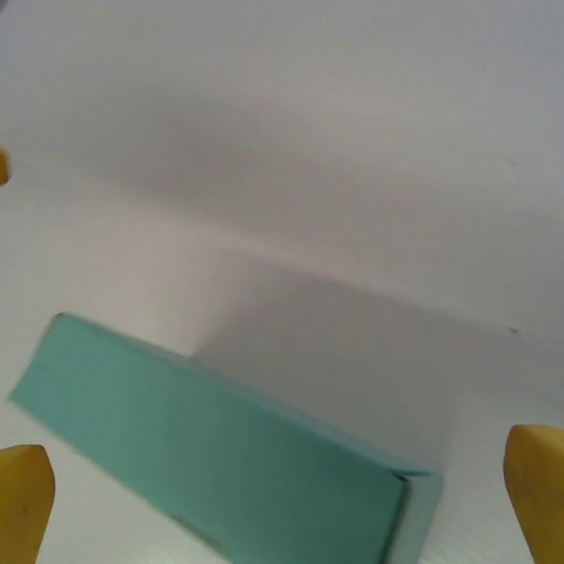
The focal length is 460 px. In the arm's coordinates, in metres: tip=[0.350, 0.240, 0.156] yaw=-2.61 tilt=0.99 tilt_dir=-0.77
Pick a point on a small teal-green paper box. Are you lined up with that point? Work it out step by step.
Small teal-green paper box: pixel (267, 482)
Where the gripper would land, going straight down: (315, 470)
Offset right in the image: about -0.015 m
Offset up in the image: about -0.003 m
Image right, in the arm's axes = (cos(yaw), sin(yaw)) = (cos(-2.61), sin(-2.61)) = (-0.862, -0.507)
Image up, in the arm's axes = (-sin(yaw), cos(yaw)) = (0.507, -0.862)
Move = offset right * image right + offset up * image up = -0.015 * (-0.862, -0.507) + (-0.003) * (0.507, -0.862) = (0.011, 0.010) m
Goal = tip + move = (0.350, 0.240) + (0.011, 0.010) = (0.361, 0.250) m
Distance to move = sqrt(0.011^2 + 0.010^2) = 0.015 m
Lined up (within 0.02 m)? 0.015 < 0.02, so yes
